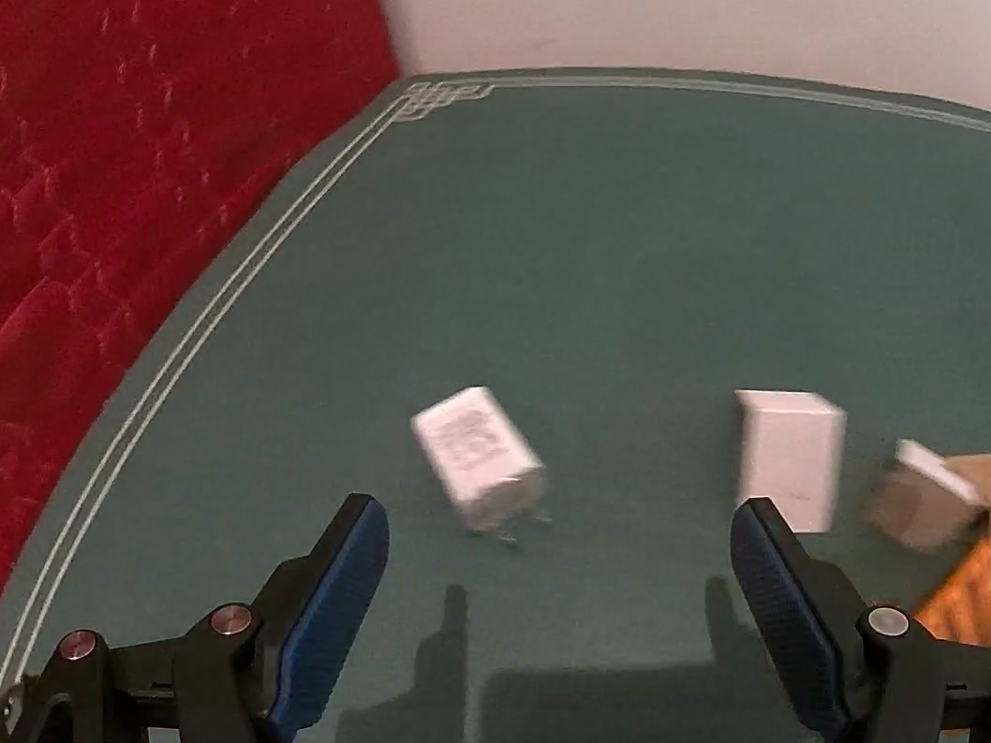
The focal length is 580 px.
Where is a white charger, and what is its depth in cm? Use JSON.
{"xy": [478, 458], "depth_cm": 18.2}
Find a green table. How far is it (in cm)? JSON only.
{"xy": [649, 240], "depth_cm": 28.2}
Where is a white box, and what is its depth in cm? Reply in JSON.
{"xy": [791, 458], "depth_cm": 17.0}
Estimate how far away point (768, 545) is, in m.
0.091
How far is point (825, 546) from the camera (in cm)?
16.5
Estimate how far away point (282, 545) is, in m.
0.188
